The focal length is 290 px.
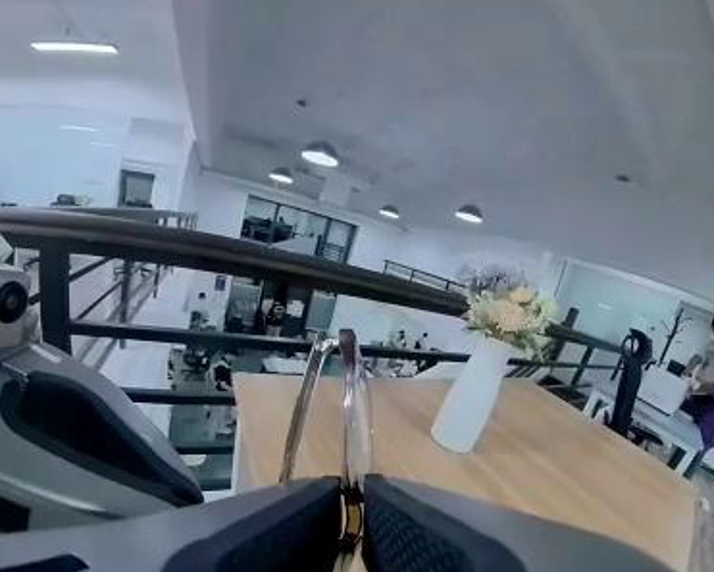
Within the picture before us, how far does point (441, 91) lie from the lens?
319.4 cm

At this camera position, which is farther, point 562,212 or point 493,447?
point 562,212

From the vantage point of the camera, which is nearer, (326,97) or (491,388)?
(491,388)

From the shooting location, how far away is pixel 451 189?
544.0cm

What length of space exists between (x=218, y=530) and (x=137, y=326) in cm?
69.1

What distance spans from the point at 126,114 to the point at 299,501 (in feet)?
17.187

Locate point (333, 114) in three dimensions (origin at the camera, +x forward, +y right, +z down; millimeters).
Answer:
(4162, -343, -2603)

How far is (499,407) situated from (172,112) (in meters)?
4.822

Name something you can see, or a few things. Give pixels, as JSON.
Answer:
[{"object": "glasses", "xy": [349, 386]}]

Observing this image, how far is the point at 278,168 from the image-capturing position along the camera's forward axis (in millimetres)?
5689

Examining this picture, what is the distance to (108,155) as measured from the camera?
10.988 feet

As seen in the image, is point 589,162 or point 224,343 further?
point 589,162

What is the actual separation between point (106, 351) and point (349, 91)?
3914mm

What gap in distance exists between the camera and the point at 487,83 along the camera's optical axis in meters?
2.818

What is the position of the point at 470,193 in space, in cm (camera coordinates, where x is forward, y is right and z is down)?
(547.9, 221.1, -185.7)

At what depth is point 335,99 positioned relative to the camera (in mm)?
3772

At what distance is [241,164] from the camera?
5553mm

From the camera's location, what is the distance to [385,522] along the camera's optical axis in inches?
2.98
